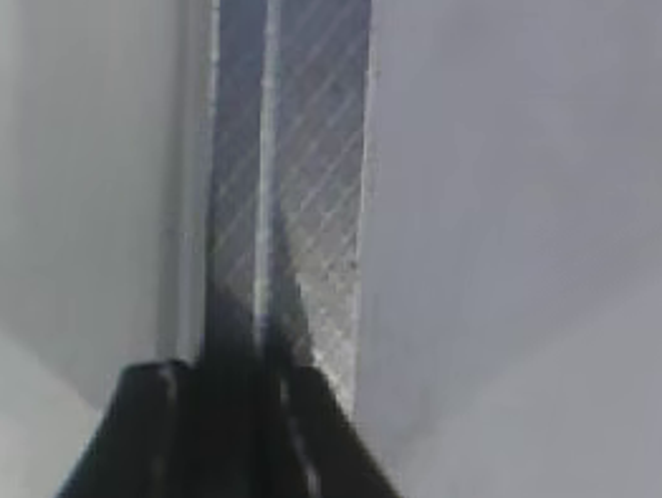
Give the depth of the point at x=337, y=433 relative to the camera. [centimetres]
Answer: About 10.4 cm
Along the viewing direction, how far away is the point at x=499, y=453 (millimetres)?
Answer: About 130 mm
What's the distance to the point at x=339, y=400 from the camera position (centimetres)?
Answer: About 11.6 cm
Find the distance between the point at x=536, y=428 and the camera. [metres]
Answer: About 0.135 m
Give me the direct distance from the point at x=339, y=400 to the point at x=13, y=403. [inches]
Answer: About 1.3 in
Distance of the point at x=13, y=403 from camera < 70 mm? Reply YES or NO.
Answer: NO
